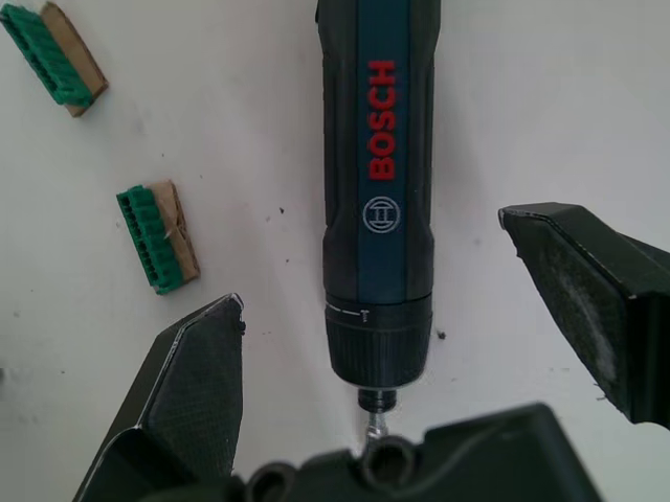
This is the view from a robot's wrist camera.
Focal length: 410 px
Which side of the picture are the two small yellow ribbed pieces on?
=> The left, but they're green, not yellow.
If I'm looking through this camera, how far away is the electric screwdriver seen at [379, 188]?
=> 119 millimetres
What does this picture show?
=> A gripper's dark jaws are positioned around a handheld power tool lying on a white surface, with two small green ribbed pieces off to the left.
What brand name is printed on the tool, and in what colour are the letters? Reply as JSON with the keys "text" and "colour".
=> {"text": "BOSCH", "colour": "red"}
